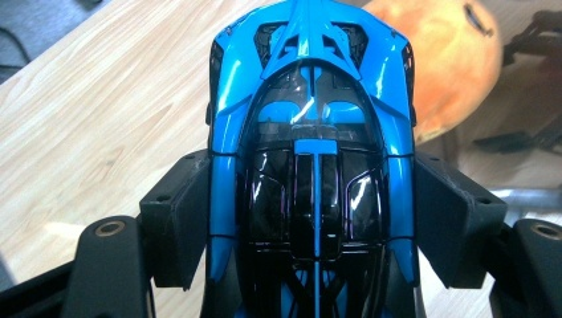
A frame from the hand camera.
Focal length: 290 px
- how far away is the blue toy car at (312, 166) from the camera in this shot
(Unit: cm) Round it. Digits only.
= 7
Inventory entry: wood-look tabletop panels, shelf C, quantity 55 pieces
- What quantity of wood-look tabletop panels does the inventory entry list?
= 55 pieces
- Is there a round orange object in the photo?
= Yes, there is
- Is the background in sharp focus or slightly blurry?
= Slightly blurry
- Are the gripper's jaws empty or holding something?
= The gripper's jaws are holding something between them.
